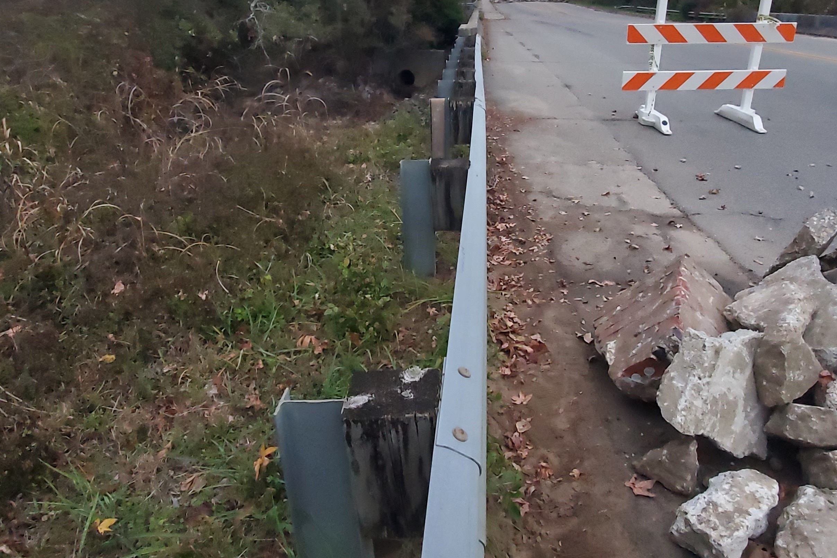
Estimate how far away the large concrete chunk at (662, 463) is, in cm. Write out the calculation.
Opposite edges: (634, 466), (699, 466)
True span ≈ 23.4 cm
Span in pixels = 699 − 634 = 65 px
Focal length ≈ 690 px
Distance from the camera = focal length × true span / span in pixels = 690 × 23.4 / 65 = 248.4 cm
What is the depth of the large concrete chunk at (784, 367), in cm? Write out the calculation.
Opposite edges: (777, 328), (777, 405)
True span ≈ 28.5 cm
Span in pixels = 405 − 328 = 77 px
Distance from the camera = focal length × true span / span in pixels = 690 × 28.5 / 77 = 255.4 cm
